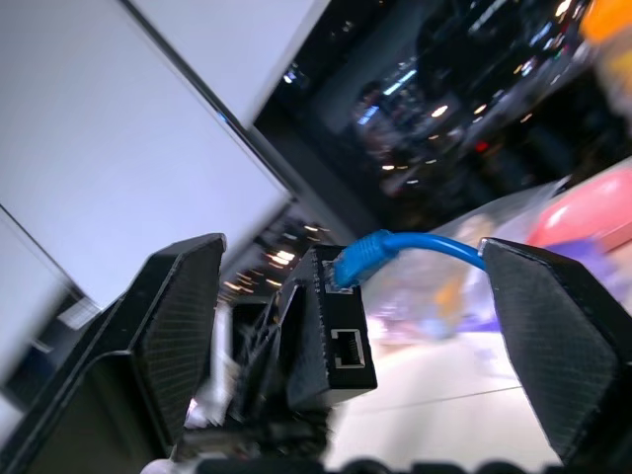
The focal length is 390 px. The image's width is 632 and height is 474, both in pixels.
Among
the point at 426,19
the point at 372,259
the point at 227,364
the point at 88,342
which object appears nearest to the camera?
the point at 88,342

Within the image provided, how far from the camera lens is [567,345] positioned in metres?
0.070

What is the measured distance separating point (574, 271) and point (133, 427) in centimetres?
8.5

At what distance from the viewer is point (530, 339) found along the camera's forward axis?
82 millimetres

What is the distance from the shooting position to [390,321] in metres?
0.558

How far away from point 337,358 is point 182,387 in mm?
63

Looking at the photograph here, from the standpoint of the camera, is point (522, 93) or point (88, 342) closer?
point (88, 342)

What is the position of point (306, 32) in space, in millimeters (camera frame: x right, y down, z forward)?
(-8, -425, 805)

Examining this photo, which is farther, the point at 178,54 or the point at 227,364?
the point at 178,54

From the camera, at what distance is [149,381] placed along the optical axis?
63 millimetres

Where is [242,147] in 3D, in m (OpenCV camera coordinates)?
(-0.178, -0.233, 1.023)

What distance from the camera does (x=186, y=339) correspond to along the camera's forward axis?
76 millimetres

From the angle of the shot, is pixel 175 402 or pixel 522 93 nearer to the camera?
pixel 175 402

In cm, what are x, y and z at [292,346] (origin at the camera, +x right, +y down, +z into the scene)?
(-0.7, 4.2, 14.9)

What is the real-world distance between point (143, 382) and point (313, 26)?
0.871 meters

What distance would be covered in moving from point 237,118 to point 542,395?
0.971 metres

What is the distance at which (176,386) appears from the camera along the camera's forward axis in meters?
0.072

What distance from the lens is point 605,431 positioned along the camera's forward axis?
2.50 inches

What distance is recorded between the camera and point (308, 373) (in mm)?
136

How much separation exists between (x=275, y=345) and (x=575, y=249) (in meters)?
0.330

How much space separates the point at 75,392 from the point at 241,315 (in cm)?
17.1

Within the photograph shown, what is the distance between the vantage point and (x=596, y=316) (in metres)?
0.065

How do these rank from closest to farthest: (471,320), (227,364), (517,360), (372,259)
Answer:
(517,360) → (372,259) → (227,364) → (471,320)
